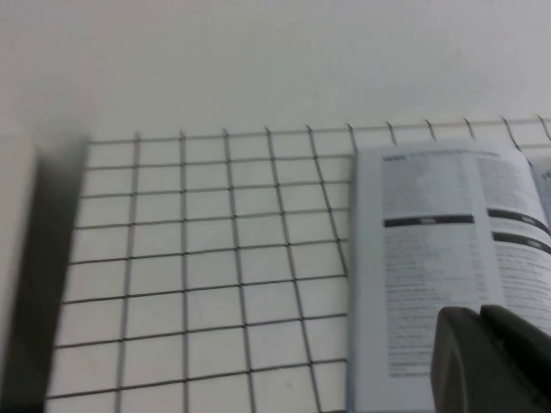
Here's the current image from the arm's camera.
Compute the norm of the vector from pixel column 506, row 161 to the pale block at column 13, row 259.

Approx. 54.3 centimetres.

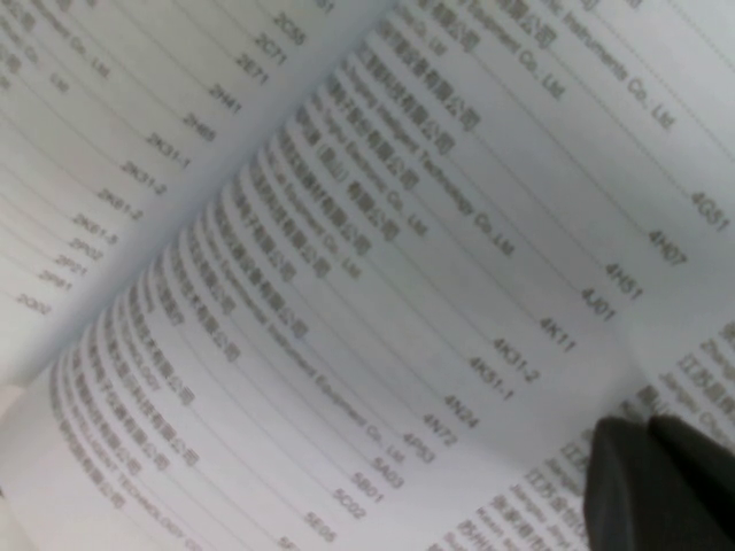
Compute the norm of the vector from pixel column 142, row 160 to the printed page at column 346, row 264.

Approx. 4.9 centimetres.

